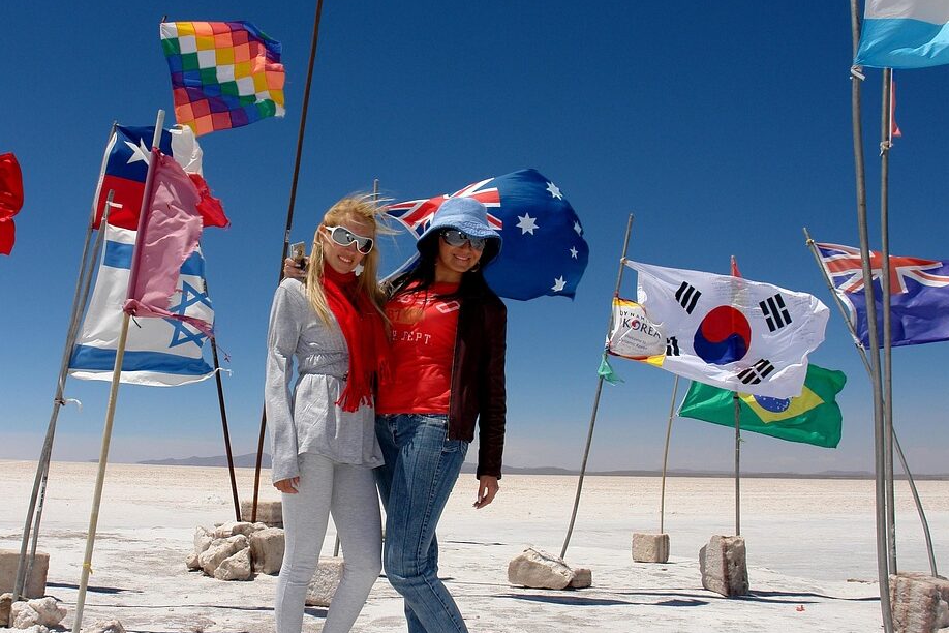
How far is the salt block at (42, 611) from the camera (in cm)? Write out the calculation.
Edges: (10, 614), (66, 614)
True span ≈ 36.4 cm
Span in the image = 66 - 10 = 56 px
Focal length ≈ 790 px
Distance from the camera = focal length * true span / span in the image = 790 * 36.4 / 56 = 513.5 cm
